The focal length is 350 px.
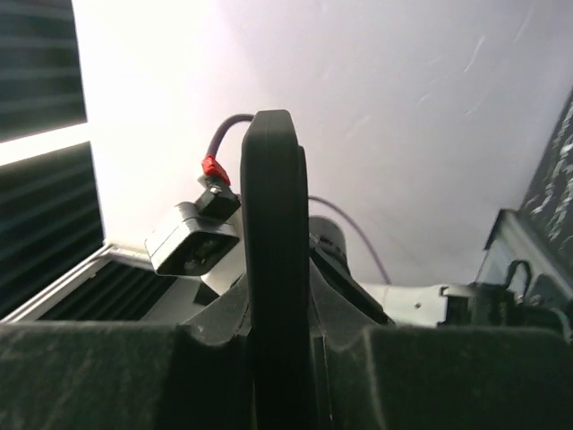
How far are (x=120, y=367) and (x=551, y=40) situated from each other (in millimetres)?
743

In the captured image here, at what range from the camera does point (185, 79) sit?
2.398 feet

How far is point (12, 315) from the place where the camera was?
701 mm

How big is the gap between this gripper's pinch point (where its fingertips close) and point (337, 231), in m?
0.17

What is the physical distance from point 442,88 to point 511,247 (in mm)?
313

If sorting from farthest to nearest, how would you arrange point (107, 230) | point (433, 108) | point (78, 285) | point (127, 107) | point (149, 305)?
point (149, 305) → point (107, 230) → point (78, 285) → point (127, 107) → point (433, 108)

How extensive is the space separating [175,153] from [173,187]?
0.09m

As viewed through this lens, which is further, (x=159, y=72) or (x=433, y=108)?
(x=159, y=72)

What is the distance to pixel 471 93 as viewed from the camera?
2.015ft

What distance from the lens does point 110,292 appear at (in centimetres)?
312.8

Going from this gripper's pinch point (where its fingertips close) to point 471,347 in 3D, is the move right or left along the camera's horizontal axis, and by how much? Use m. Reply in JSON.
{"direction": "right", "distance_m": 0.019}

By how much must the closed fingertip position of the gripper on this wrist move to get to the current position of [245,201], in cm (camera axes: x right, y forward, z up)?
(-0.7, -7.7, 2.3)

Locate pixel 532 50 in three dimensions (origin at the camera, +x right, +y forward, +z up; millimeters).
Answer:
(400, 566, 274)

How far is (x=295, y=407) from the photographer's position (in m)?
0.08

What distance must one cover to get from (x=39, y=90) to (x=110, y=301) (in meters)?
1.84

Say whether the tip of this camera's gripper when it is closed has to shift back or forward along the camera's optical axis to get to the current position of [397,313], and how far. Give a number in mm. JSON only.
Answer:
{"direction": "forward", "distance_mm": 335}

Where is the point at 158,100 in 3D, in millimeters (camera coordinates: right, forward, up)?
(-281, 766, 258)

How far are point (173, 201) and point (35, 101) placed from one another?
187.6 centimetres

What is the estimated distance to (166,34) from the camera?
70.2cm

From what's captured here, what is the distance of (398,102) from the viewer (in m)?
0.65

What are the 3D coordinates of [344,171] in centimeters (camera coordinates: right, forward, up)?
(11.9, 73.1, 9.8)

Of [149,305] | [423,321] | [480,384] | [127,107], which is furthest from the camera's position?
[149,305]

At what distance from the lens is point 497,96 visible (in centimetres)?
60.5

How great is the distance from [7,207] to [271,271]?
2617mm

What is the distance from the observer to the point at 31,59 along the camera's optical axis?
2.04 m

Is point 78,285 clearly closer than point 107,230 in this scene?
Yes

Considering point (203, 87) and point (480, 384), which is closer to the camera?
point (480, 384)
